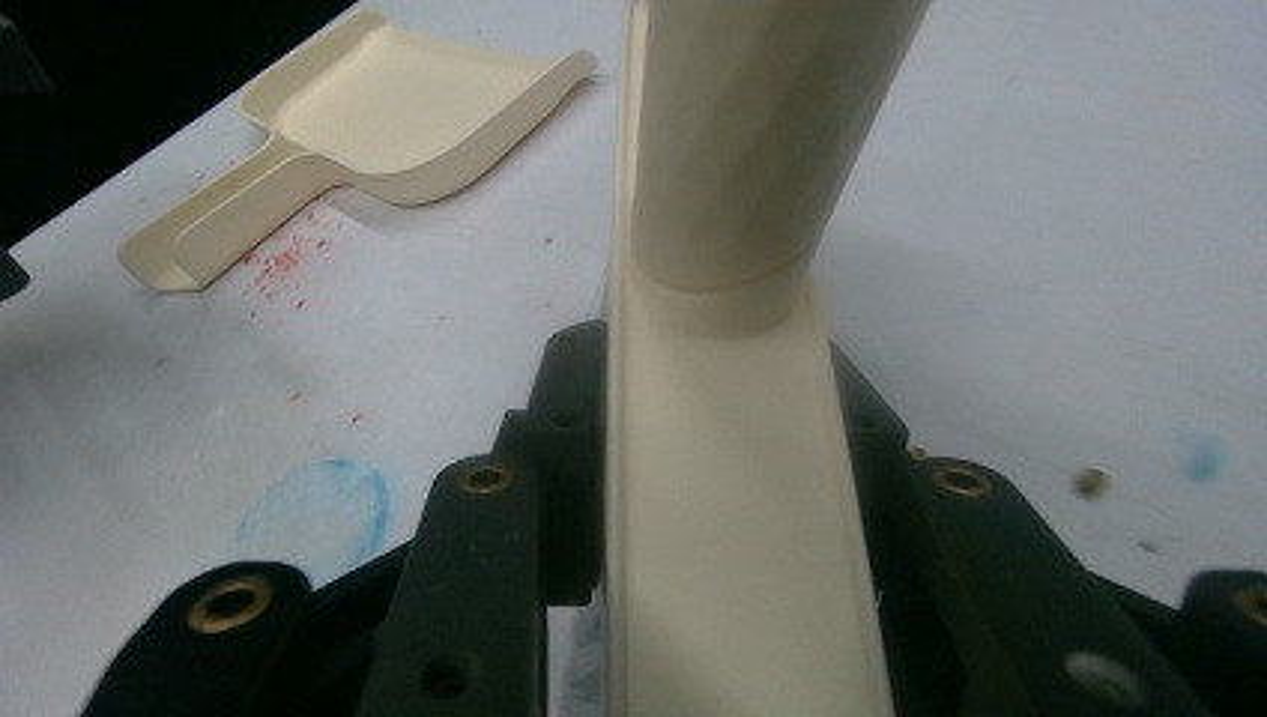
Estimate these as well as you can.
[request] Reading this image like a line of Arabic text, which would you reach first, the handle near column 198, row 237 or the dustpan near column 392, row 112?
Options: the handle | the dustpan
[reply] the dustpan
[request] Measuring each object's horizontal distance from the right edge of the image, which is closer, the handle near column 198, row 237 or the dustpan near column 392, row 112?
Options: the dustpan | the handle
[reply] the dustpan
